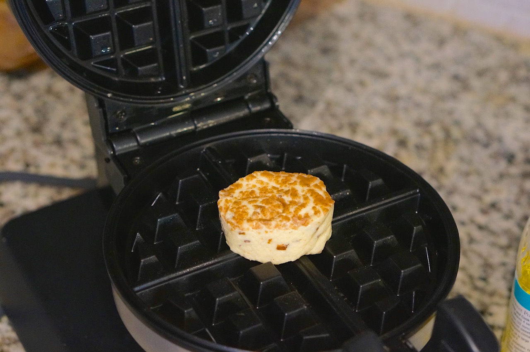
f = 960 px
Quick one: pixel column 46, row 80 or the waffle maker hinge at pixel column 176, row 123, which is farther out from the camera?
Pixel column 46, row 80
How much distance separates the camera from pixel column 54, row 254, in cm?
Around 57.7cm
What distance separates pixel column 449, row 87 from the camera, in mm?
Around 791mm
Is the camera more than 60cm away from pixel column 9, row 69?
Yep
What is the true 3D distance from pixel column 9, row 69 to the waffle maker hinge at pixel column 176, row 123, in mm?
Around 245mm
